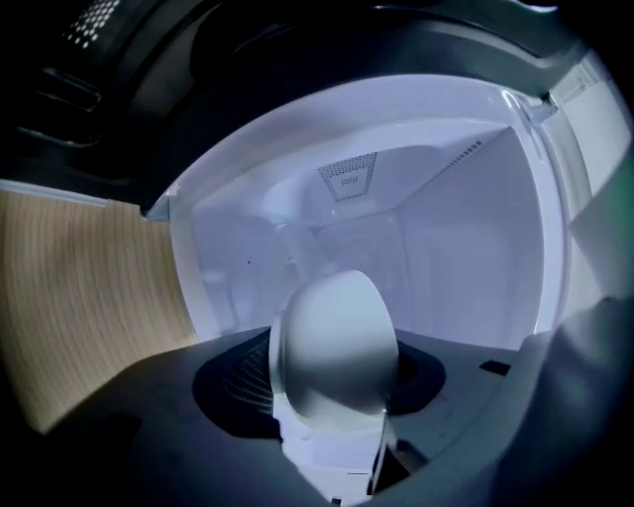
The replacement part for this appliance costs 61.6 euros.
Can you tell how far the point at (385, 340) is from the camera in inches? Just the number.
2.6
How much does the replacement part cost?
61.6 euros
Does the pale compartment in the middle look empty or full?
Empty
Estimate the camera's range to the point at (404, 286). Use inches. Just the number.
11.3
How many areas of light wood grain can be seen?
One
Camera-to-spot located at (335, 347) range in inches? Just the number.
2.6
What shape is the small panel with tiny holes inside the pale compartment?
A trapezoid
